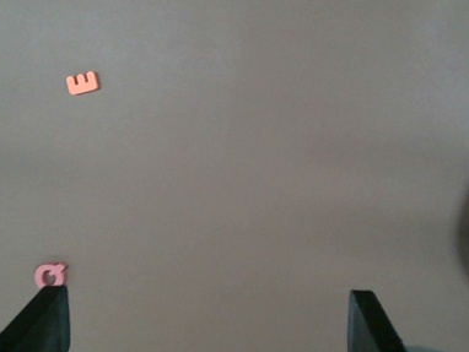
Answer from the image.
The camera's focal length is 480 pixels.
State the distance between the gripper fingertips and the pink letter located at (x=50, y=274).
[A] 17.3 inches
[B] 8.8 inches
A
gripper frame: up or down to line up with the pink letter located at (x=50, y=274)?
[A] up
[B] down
B
